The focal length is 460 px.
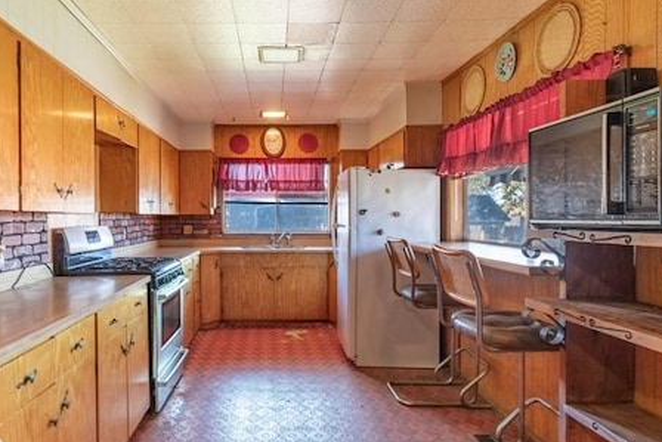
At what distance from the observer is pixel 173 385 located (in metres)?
3.34

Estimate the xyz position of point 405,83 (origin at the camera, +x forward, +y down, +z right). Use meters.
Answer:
(4.10, -1.25, 0.67)

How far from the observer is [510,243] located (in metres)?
3.31

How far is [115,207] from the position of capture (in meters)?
3.79

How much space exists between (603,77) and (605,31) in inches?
9.5

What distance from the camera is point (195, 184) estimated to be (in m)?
5.53

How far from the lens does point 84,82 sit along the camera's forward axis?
8.91 ft

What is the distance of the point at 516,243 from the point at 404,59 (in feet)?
5.21

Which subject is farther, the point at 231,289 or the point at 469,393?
the point at 231,289

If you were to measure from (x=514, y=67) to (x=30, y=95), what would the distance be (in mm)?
2709

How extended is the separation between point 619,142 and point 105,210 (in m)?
3.54

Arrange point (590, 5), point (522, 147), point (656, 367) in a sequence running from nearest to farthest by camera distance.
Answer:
point (656, 367)
point (590, 5)
point (522, 147)

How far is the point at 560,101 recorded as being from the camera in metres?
1.86

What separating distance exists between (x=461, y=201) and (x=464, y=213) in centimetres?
11

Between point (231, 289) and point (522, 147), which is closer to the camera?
point (522, 147)

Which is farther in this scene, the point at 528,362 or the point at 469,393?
the point at 469,393

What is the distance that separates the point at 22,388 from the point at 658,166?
1988 millimetres

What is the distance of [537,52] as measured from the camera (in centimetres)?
264

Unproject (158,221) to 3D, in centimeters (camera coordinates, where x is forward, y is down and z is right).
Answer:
(551, -1, -206)

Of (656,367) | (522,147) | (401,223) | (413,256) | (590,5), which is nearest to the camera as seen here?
(656,367)

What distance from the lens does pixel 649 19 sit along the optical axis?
5.94ft

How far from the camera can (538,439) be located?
2647mm

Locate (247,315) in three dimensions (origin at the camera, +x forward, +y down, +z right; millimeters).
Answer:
(5439, 1089, -973)
